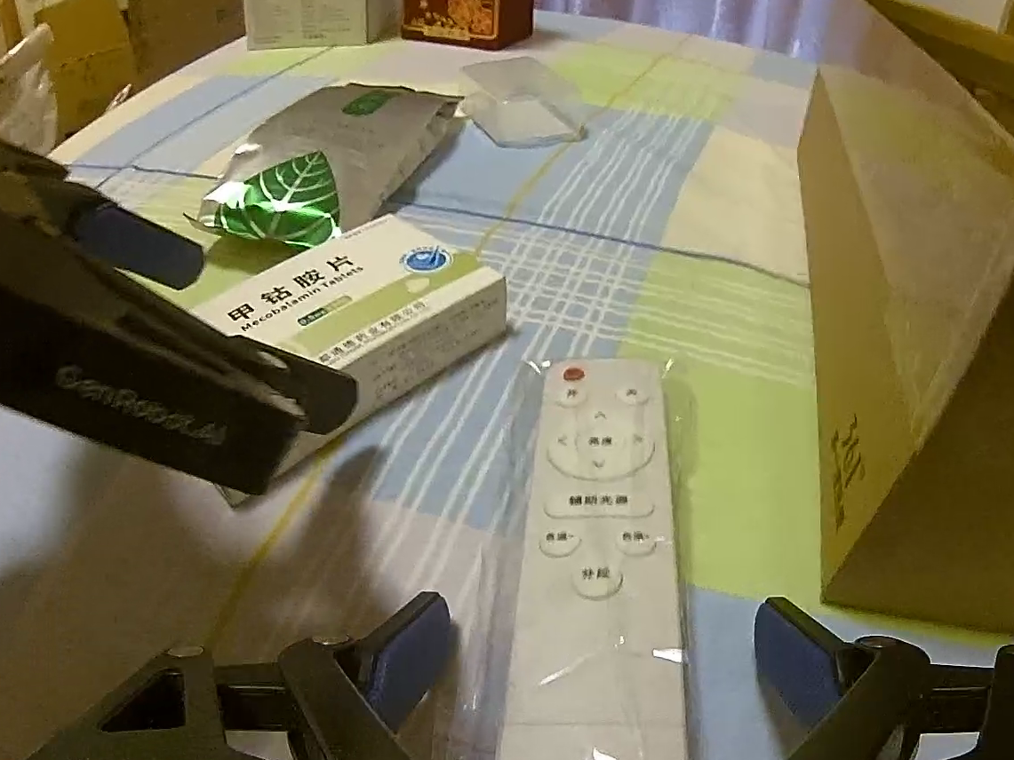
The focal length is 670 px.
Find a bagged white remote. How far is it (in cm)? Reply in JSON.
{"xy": [595, 702], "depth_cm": 13.7}
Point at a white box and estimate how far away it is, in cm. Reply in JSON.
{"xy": [383, 305], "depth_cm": 21.3}
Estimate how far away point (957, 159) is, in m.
0.125
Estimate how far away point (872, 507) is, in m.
0.154
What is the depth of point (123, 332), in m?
0.088
